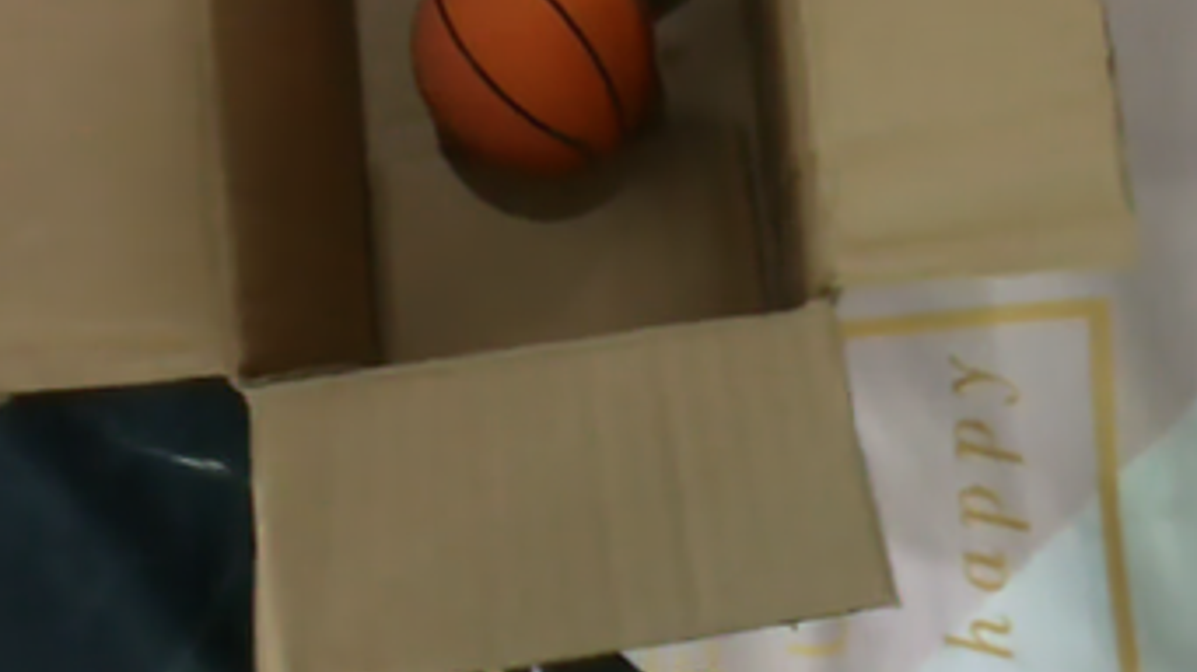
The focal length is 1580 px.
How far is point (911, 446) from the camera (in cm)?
42.2
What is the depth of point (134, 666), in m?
0.415
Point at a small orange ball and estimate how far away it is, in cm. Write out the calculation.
Pixel: (533, 33)
Edge pixels: (414, 52), (652, 52)
Size in the image = 652 − 414 = 238 px
Actual size ≈ 5.7 cm
Distance = focal length × actual size ÷ size in the image = 1580 × 5.7 ÷ 238 = 37.8 cm
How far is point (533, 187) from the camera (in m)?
0.417
